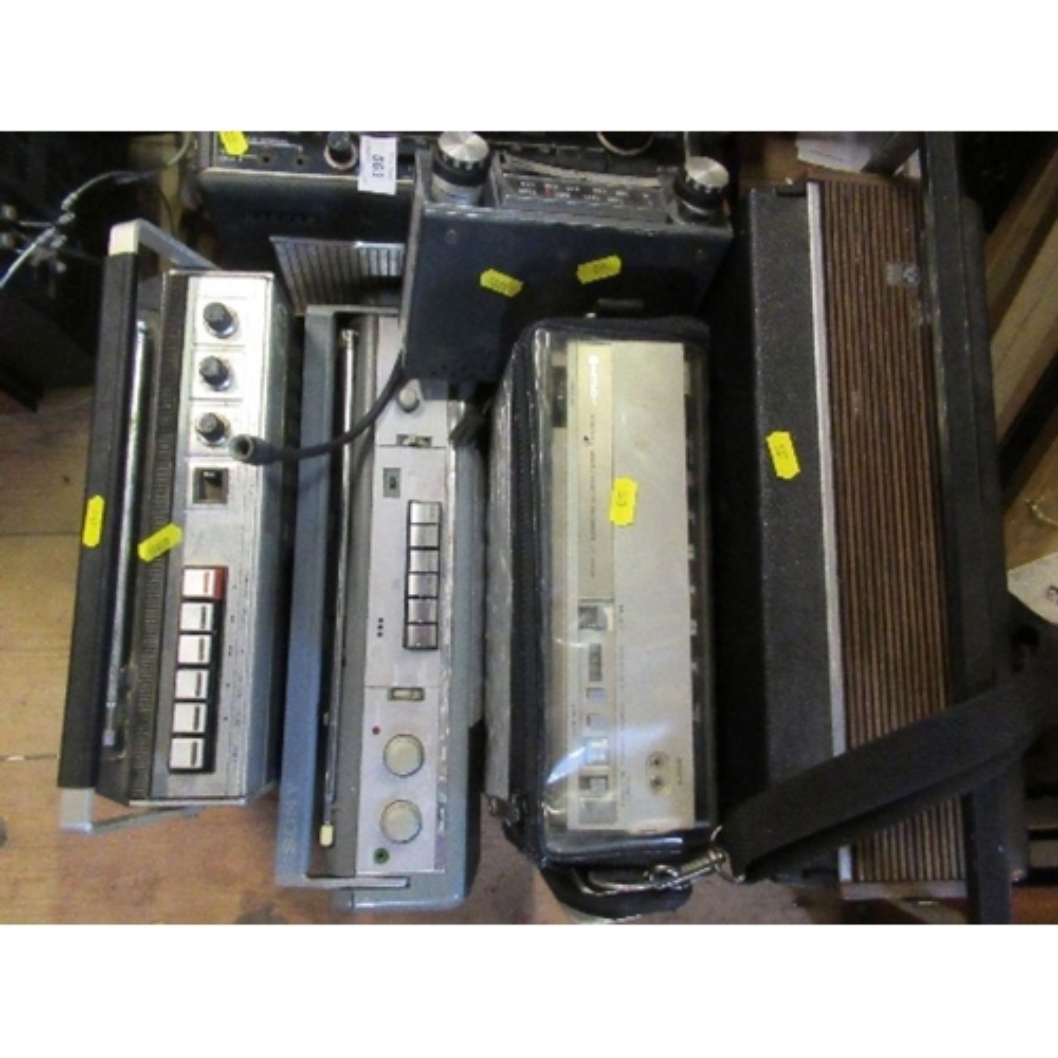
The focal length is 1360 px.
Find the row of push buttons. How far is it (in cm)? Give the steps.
Location: (195, 667)
Endpoints: (187, 771), (204, 568)
Apparent size = sqrt((204 - 187)**2 + (771 - 568)**2) = 204 px
Real size ~ 9.7 cm
Depth = focal length * real size / apparent size = 1360 * 9.7 / 204 = 64.7 cm
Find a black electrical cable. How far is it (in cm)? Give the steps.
Location: (326, 447)
Endpoints: (242, 462), (403, 381)
Apparent size = sqrt((403 - 242)**2 + (462 - 381)**2) = 180 px
Real size ~ 8.5 cm
Depth = focal length * real size / apparent size = 1360 * 8.5 / 180 = 64.2 cm
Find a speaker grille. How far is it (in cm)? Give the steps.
Location: (335, 269)
Endpoints: (282, 271), (403, 265)
Apparent size = sqrt((403 - 282)**2 + (271 - 265)**2) = 121 px
Real size ~ 6.7 cm
Depth = focal length * real size / apparent size = 1360 * 6.7 / 121 = 75.3 cm
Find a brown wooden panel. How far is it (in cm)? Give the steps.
Location: (885, 498)
Endpoints: (860, 180), (910, 879)
Apparent size = sqrt((910 - 860)**2 + (879 - 180)**2) = 701 px
Real size ~ 29.7 cm
Depth = focal length * real size / apparent size = 1360 * 29.7 / 701 = 57.6 cm
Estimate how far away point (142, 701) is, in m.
0.645
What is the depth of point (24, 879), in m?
0.773
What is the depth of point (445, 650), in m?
0.692
